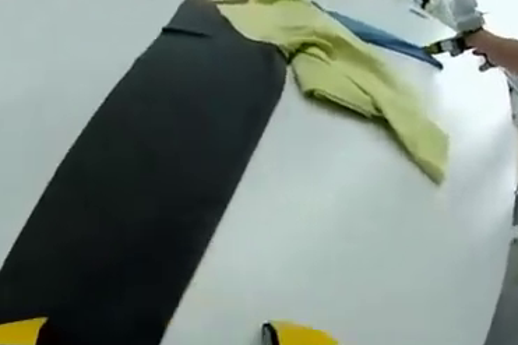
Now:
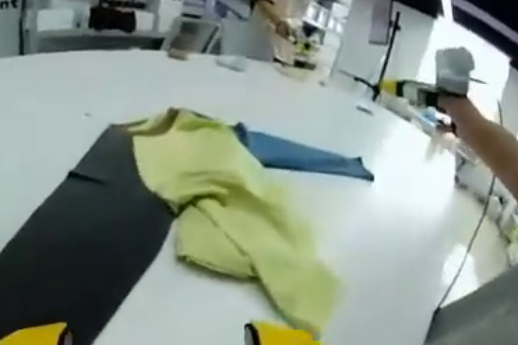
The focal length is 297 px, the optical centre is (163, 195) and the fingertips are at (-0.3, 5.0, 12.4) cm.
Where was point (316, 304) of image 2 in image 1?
[434, 150]
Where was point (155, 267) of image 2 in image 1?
[285, 102]
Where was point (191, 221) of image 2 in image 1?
[307, 63]
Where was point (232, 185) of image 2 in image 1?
[334, 38]
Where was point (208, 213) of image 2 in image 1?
[321, 57]
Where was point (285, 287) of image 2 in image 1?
[407, 129]
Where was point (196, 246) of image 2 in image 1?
[321, 82]
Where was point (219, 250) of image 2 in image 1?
[344, 87]
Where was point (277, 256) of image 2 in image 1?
[394, 101]
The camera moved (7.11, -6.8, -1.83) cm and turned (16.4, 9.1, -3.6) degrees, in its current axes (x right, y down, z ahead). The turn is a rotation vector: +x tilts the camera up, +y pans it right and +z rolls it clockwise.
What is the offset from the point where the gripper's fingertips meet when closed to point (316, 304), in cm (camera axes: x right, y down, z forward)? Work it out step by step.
Match in image 1: (434, 150)
Lens distortion: too large to triangulate
Depth ≈ 24.2 cm
Right of the camera ≈ 14.6 cm
Down from the camera ≈ 10.4 cm
From the fingertips = (right, down, depth) - fingertips = (14.6, 10.4, 24.2) - (-0.3, 5.0, 12.4) = (14.9, 5.4, 11.8) cm
Would the fingertips close on that exact spot? no
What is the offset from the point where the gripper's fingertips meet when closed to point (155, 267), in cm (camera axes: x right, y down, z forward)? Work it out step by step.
Match in image 1: (285, 102)
Lens distortion: too large to triangulate
Depth ≈ 26.0 cm
Right of the camera = (x - centre x) × depth / focal length = (155 - 163) × 26.0 / 297 = -0.7 cm
Down from the camera = (y - centre y) × depth / focal length = (267 - 195) × 26.0 / 297 = 6.3 cm
From the fingertips = (right, down, depth) - fingertips = (-0.7, 6.3, 26.0) - (-0.3, 5.0, 12.4) = (-0.4, 1.3, 13.6) cm
Would the fingertips close on that exact spot? no
